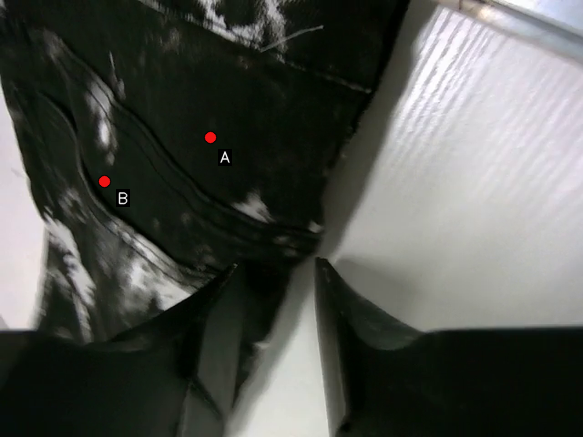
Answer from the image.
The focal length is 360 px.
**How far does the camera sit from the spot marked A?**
Somewhere near 4.8 inches.

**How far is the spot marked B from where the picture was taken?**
Roughly 6.0 inches.

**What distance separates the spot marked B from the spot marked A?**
I get 2.5 inches.

